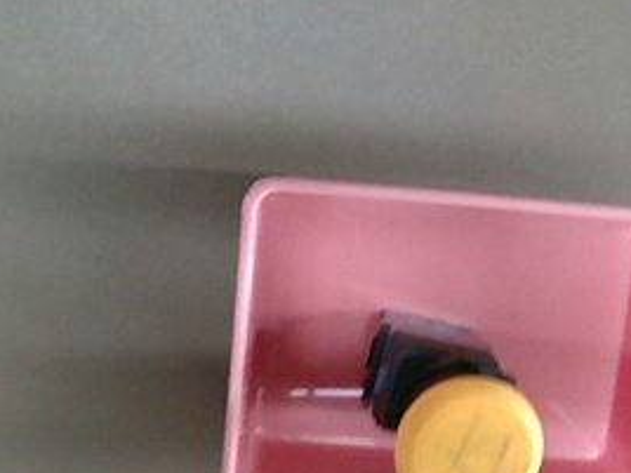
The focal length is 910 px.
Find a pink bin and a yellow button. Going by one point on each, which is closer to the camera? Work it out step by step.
Pink bin: at (620, 314), depth ≈ 31.8 cm
Yellow button: at (469, 448), depth ≈ 23.6 cm
Comparison: 23.6 < 31.8
Answer: yellow button
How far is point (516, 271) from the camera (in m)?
0.313
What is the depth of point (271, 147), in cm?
30.2
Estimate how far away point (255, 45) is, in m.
0.297
